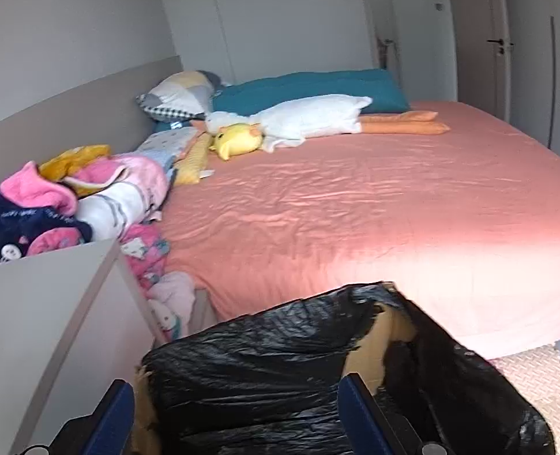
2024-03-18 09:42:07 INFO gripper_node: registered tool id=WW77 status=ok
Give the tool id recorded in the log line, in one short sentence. The tool id is WW77.
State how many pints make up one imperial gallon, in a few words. Eight pints
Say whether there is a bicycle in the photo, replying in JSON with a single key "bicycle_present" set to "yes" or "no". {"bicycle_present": "no"}
Which is nearer to us in this shot, the bedsheet at column 407, row 215 or the spot at pixel column 384, row 399? Pretty sure it's the spot at pixel column 384, row 399.
Checking: how far is the bedsheet at column 407, row 215 from the spot at pixel column 238, row 230? Measure in inches. Approximately 18.5 in.
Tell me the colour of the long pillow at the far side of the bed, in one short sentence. The long pillow is teal.
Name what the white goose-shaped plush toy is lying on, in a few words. On the bed
